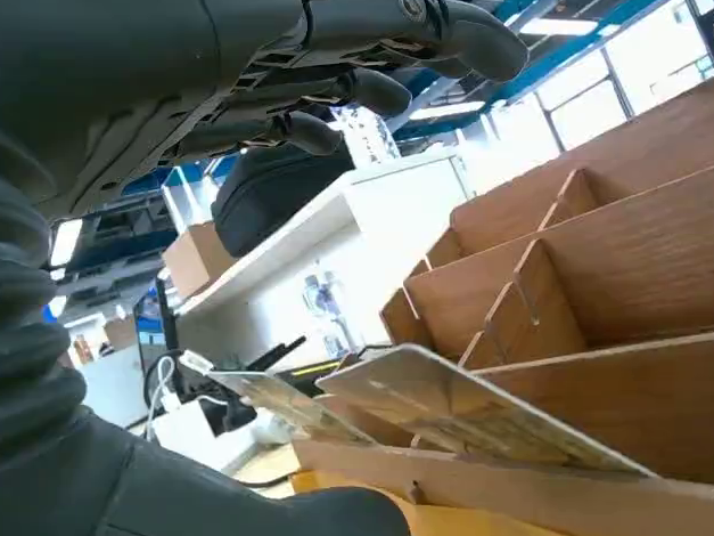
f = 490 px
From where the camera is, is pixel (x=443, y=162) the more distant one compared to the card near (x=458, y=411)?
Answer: yes
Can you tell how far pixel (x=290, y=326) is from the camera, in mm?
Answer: 1098
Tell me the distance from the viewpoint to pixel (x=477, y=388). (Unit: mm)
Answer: 78
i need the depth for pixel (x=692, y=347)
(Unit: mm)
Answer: 93
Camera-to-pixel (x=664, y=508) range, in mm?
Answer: 76
